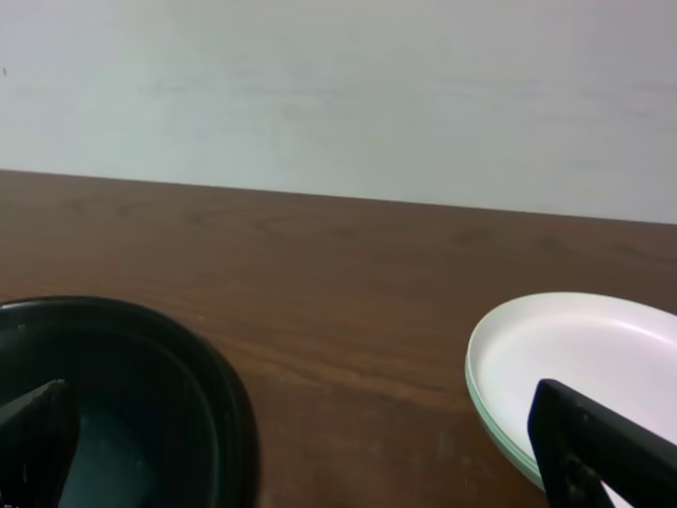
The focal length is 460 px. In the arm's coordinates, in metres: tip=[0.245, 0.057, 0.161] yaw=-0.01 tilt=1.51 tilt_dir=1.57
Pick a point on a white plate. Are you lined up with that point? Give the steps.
White plate: pixel (656, 367)
Where the gripper would land if it went straight down: below the image
Offset right in the image ≈ 0.235 m
Offset up in the image ≈ 0.173 m
Image right, in the arm's axes = (cos(yaw), sin(yaw)) = (cos(-0.01), sin(-0.01)) = (1.000, -0.010)
Image up, in the arm's axes = (-sin(yaw), cos(yaw)) = (0.010, 1.000)
Move = offset right × image right + offset up × image up = 0.235 × (1.000, -0.010) + 0.173 × (0.010, 1.000) = (0.237, 0.171) m
New position = tip + move = (0.245, 0.057) + (0.237, 0.171) = (0.482, 0.228) m
Distance to move = √(0.237² + 0.171²) = 0.292 m
Lined up (within 0.02 m)? 0.292 ≥ 0.02, so no
